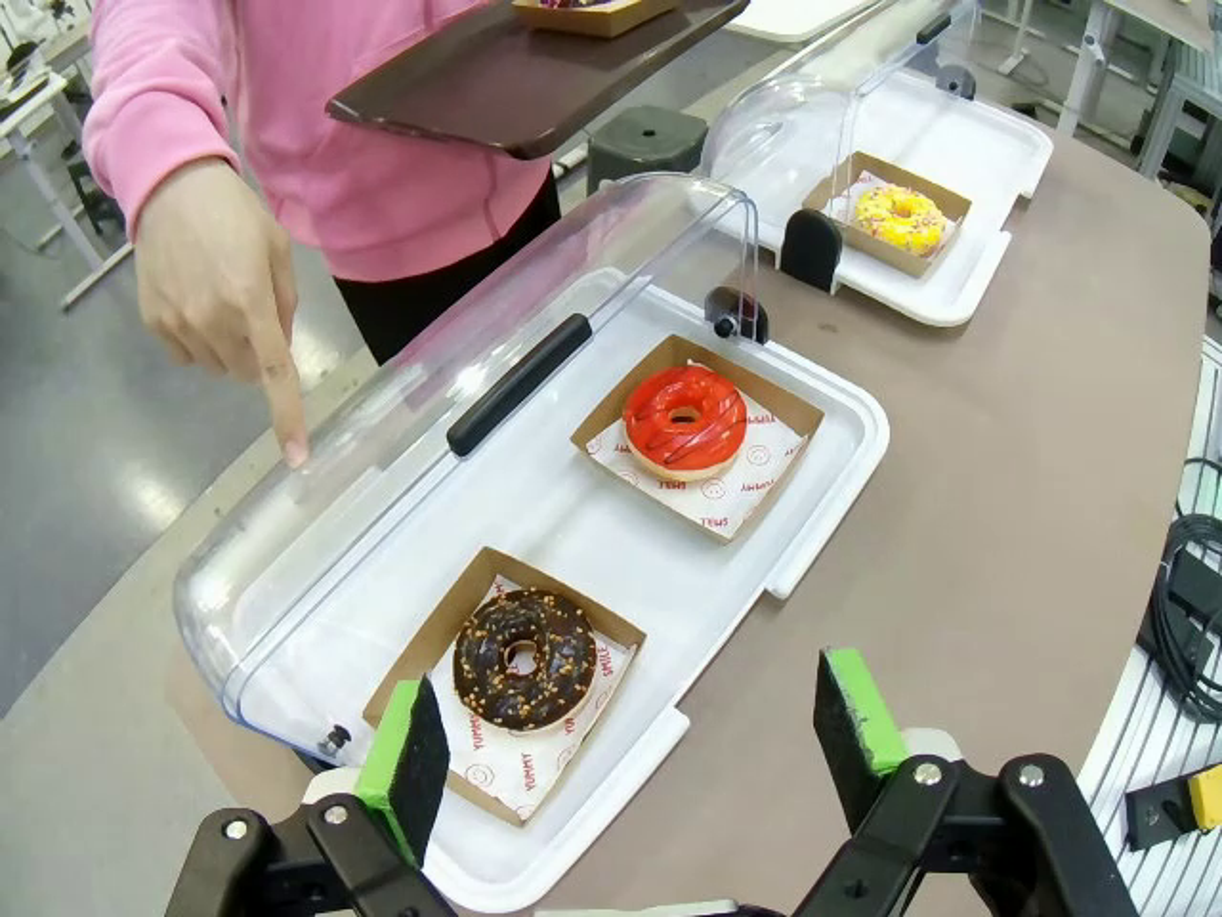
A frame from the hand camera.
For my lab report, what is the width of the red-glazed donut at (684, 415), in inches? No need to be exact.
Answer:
I'd put it at 3 in.
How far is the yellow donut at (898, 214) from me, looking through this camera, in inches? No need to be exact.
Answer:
That's 24 in.
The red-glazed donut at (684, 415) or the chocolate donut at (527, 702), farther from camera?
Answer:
The red-glazed donut, by depth.
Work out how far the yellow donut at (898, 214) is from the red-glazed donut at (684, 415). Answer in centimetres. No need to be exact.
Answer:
Roughly 33 cm in a straight line.
